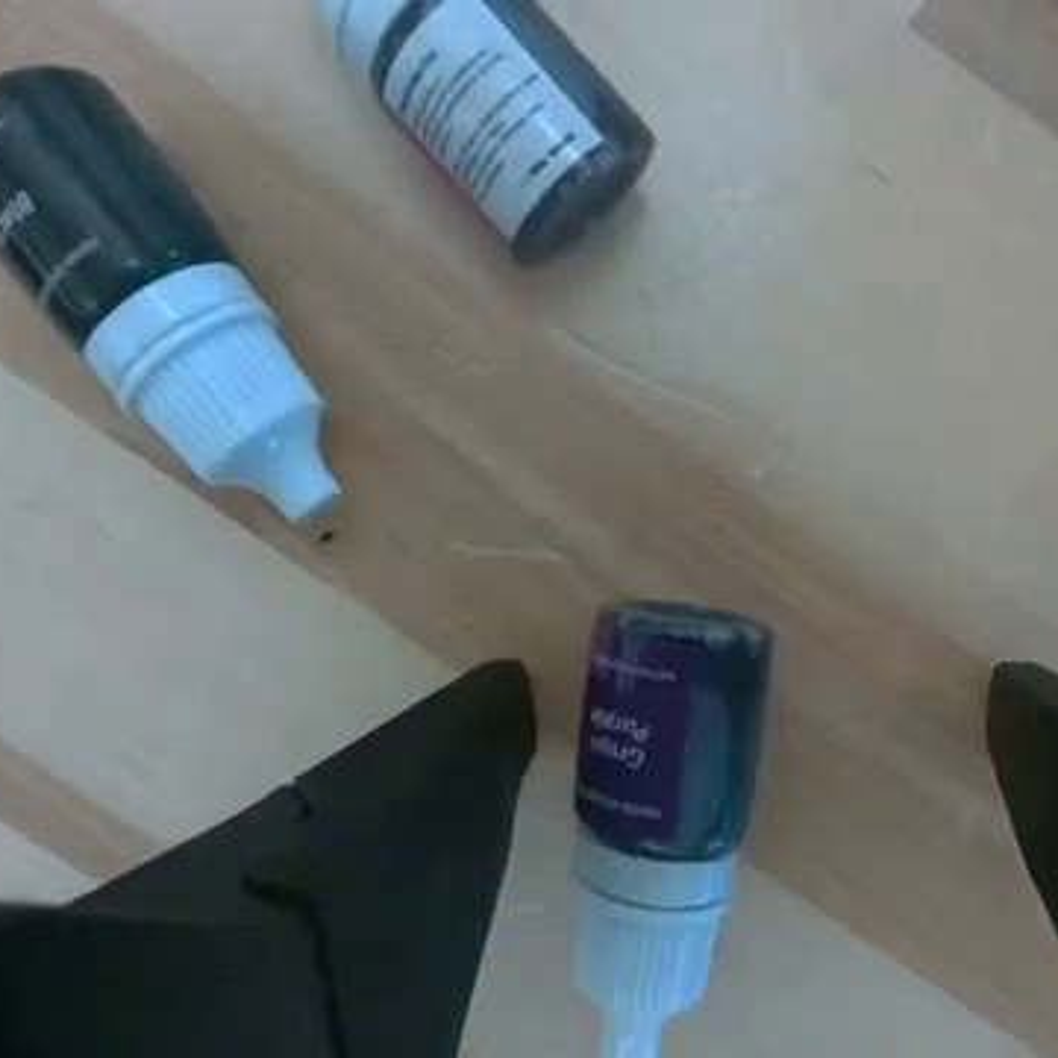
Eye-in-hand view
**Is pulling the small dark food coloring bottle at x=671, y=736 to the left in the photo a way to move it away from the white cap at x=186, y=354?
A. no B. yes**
A

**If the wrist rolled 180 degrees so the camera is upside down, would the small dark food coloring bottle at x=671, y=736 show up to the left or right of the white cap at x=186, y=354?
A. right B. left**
B

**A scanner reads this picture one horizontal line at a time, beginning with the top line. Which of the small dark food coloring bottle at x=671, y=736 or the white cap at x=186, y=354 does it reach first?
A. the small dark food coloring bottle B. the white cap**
B

